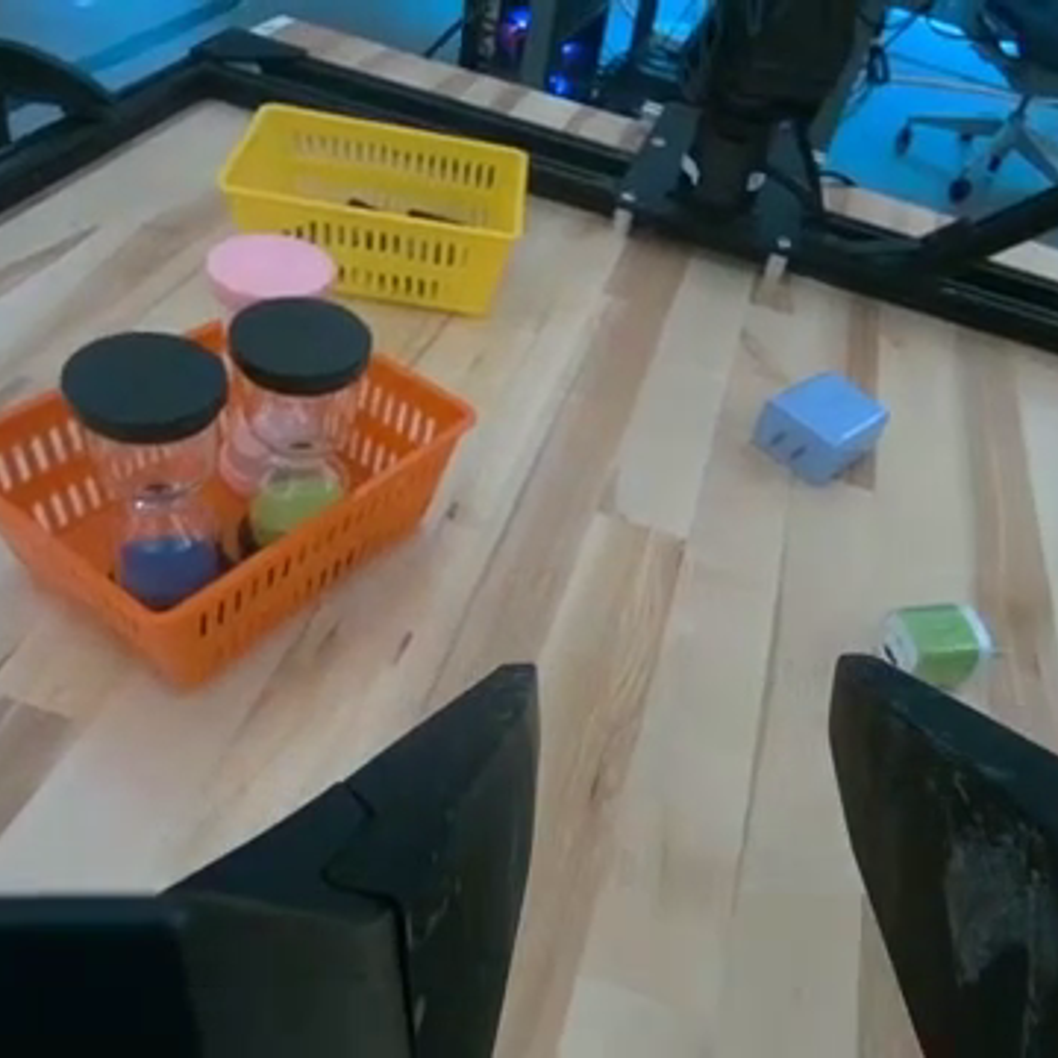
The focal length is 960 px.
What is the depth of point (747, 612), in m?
0.409
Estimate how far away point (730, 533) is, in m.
0.443
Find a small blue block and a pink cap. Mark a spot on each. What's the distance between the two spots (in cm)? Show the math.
Small blue block: at (821, 421), depth ≈ 47.8 cm
Pink cap: at (265, 265), depth ≈ 34.2 cm
Gap in the image plane ≈ 23.3 cm
Depth gap = 47.8 - 34.2 = 13.6 cm
Total distance = sqrt(gap in the image plane^2 + depth gap^2) = sqrt(23.3^2 + 13.6^2) = 27.0 cm
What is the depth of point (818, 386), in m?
0.499
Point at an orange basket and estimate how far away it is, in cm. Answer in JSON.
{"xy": [19, 459], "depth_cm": 32.9}
